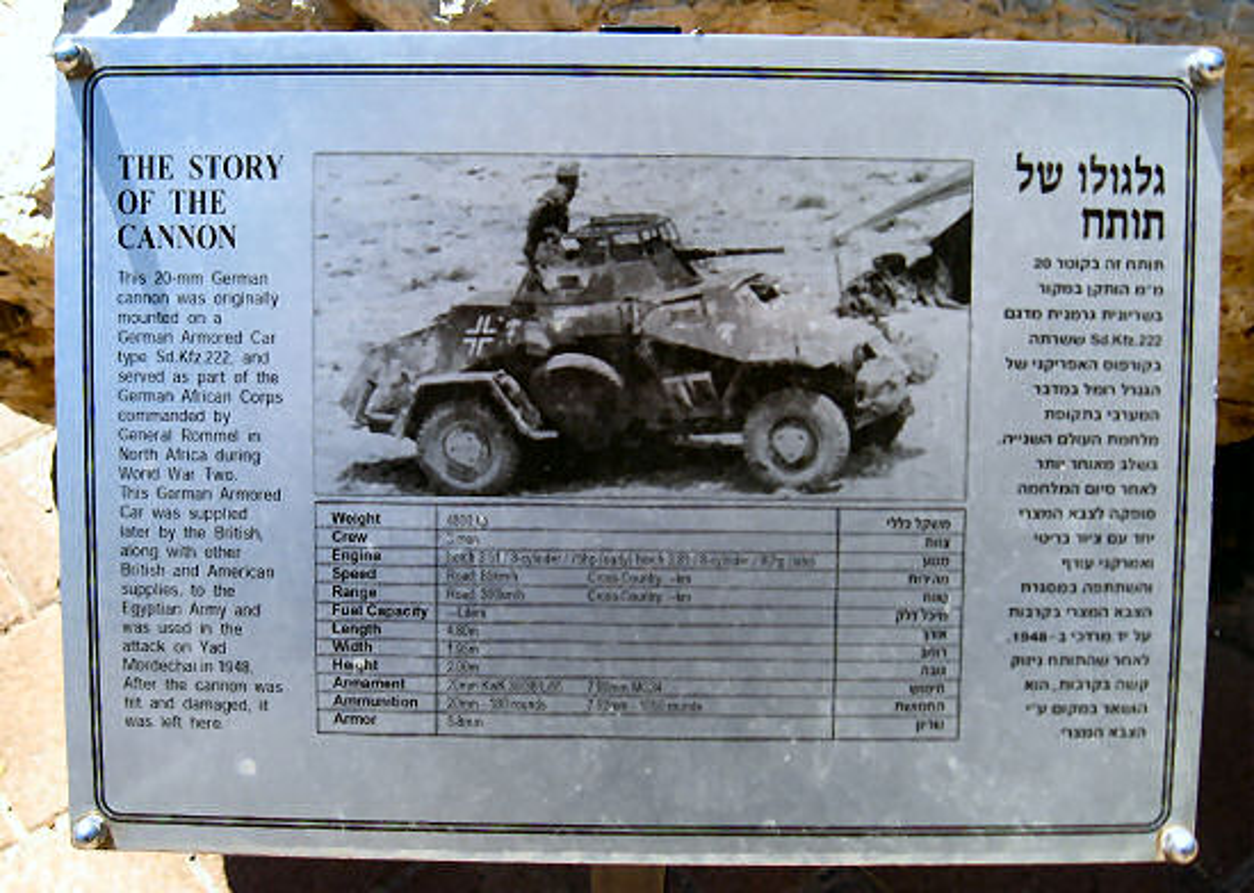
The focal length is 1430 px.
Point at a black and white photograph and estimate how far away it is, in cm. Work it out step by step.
Pixel: (641, 326)
Edges: (318, 322), (965, 326)
Size in the image = √((965 − 318)² + (326 − 322)²) = 647 px
True size ≈ 33.4 cm
Depth = focal length × true size ÷ size in the image = 1430 × 33.4 ÷ 647 = 73.8 cm
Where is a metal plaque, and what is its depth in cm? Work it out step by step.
Pixel: (632, 445)
Edges: (67, 436), (1207, 454)
Size in the image = √((1207 − 67)² + (454 − 436)²) = 1140 px
True size ≈ 59.1 cm
Depth = focal length × true size ÷ size in the image = 1430 × 59.1 ÷ 1140 = 74.1 cm
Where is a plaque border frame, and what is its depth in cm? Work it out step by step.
Pixel: (664, 71)
Edges: (90, 472), (1184, 436)
Size in the image = √((1184 − 90)² + (472 − 436)²) = 1095 px
True size ≈ 56.3 cm
Depth = focal length × true size ÷ size in the image = 1430 × 56.3 ÷ 1095 = 73.5 cm
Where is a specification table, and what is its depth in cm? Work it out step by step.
Pixel: (639, 620)
Edges: (320, 620), (958, 625)
Size in the image = √((958 − 320)² + (625 − 620)²) = 638 px
True size ≈ 33.2 cm
Depth = focal length × true size ÷ size in the image = 1430 × 33.2 ÷ 638 = 74.4 cm
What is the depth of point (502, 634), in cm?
74.3
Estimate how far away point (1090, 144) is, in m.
0.738
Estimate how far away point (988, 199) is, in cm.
73.4
